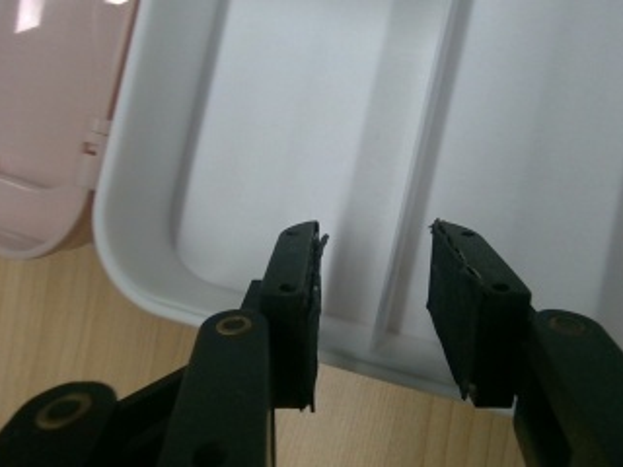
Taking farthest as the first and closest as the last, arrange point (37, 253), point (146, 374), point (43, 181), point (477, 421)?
point (146, 374) → point (477, 421) → point (43, 181) → point (37, 253)

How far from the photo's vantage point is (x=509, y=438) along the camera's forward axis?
0.679ft

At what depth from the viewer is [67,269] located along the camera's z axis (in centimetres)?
26.8

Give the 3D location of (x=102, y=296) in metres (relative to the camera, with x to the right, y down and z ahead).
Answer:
(-0.127, 0.039, 0.263)

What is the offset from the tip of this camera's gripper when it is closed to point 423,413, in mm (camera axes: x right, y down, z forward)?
(43, 87, 105)

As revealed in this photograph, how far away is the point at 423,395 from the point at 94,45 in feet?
0.72

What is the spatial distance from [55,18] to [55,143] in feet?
0.16

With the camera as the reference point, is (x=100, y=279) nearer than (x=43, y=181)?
No

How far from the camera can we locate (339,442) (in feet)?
0.75

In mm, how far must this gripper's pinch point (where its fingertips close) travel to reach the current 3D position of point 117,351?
207

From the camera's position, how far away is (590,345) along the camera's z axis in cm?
6.1

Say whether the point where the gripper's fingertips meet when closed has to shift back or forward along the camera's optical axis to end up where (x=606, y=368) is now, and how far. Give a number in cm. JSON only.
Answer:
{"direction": "back", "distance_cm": 5.7}

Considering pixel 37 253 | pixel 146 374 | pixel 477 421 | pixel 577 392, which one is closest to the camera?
pixel 577 392

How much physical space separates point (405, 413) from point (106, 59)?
0.21m

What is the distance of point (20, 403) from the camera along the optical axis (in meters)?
0.28

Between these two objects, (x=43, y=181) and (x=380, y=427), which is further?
(x=380, y=427)

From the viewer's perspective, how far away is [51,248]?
0.14 m

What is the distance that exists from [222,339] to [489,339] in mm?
45

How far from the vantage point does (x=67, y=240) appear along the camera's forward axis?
0.15 meters

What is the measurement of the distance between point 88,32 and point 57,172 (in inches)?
2.18

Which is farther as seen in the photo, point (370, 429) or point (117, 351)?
point (117, 351)

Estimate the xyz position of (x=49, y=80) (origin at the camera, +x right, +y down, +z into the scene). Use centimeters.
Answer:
(-10.3, -6.0, 17.2)

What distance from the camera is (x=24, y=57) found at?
0.18m

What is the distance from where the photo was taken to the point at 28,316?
27.4cm

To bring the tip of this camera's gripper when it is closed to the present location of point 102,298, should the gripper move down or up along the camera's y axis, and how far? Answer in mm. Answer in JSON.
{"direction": "down", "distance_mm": 32}

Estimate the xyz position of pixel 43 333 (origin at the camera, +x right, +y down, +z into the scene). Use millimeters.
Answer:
(-167, 63, 271)

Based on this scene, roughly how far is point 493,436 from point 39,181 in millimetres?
237
